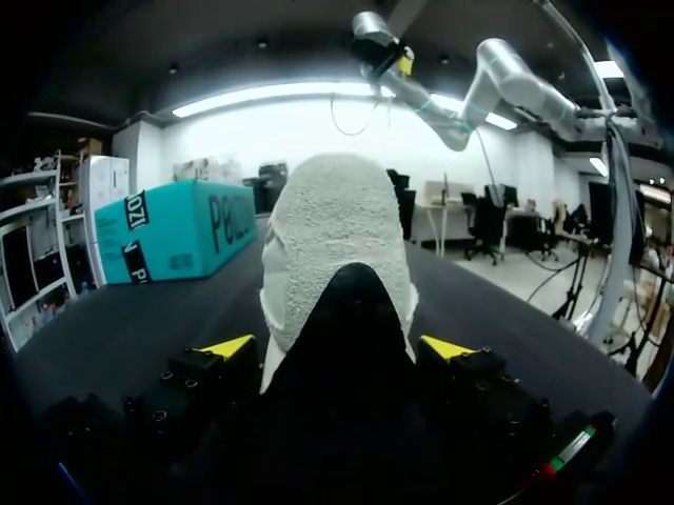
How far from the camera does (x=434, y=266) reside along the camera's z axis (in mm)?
319

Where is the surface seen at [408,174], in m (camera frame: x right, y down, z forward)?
(1.093, -1.306, 3.162)

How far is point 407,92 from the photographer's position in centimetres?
54.9

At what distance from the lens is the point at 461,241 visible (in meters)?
3.534

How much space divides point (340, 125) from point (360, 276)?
3411 millimetres

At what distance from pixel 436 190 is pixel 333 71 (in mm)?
2422

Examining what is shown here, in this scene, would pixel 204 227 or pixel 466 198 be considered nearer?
pixel 204 227

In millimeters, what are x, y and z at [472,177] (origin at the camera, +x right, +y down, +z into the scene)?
(2409, -1449, 3266)

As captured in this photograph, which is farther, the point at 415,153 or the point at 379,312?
the point at 415,153

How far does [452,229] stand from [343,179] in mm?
3919

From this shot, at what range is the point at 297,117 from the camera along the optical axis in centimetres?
276.5

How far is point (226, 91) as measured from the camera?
6.900 feet

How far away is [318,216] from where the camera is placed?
9.8cm

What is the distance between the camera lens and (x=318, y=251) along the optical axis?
0.313 feet

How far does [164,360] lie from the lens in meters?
0.120

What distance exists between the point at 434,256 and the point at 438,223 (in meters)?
3.224

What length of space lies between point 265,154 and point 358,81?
1681 millimetres

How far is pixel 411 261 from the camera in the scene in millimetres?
351

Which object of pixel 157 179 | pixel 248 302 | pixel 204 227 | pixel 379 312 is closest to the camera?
pixel 379 312

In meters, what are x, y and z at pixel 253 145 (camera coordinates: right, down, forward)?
(-1.234, -1.649, 2.796)

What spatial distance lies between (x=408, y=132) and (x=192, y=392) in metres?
3.767

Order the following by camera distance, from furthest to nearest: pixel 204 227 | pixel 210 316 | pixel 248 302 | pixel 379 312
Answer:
1. pixel 204 227
2. pixel 248 302
3. pixel 210 316
4. pixel 379 312

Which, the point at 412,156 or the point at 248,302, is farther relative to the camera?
the point at 412,156
